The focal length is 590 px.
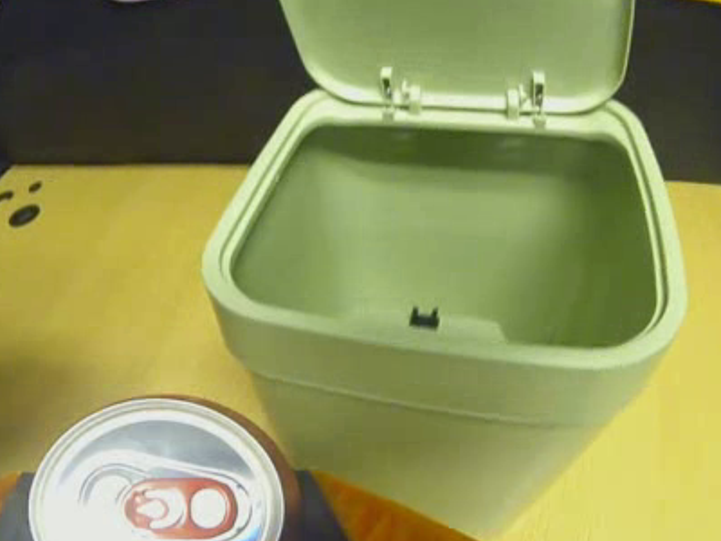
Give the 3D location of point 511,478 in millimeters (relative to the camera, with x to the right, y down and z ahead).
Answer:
(81, 112, 265)

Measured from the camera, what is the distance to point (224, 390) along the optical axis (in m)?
0.49

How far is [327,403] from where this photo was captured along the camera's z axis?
0.25 meters

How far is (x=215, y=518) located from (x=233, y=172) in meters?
0.70

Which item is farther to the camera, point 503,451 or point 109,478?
point 503,451

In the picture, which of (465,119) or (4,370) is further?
(4,370)

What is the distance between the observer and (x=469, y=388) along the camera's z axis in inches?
8.25

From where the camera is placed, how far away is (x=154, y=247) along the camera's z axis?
0.66 metres

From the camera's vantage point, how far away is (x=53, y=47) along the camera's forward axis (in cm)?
56.0

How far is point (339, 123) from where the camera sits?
0.35 meters

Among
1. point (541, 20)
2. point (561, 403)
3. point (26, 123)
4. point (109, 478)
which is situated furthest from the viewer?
point (26, 123)

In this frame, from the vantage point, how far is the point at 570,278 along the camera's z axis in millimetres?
415

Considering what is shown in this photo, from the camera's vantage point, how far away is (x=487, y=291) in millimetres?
471

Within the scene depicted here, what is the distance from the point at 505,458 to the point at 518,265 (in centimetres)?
22.3

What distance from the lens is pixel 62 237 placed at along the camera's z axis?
691mm

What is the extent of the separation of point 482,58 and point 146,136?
52.5cm

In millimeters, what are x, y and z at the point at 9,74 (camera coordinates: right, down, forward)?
(-424, -285, 592)

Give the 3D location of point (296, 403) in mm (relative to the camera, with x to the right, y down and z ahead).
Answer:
(-27, 69, 260)

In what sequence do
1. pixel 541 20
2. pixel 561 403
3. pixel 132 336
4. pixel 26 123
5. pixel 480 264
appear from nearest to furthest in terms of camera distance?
pixel 561 403 < pixel 541 20 < pixel 480 264 < pixel 132 336 < pixel 26 123

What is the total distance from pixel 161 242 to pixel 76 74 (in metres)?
0.26

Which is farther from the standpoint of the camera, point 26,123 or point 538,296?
point 26,123

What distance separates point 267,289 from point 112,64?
17.58 inches

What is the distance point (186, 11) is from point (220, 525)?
572 mm
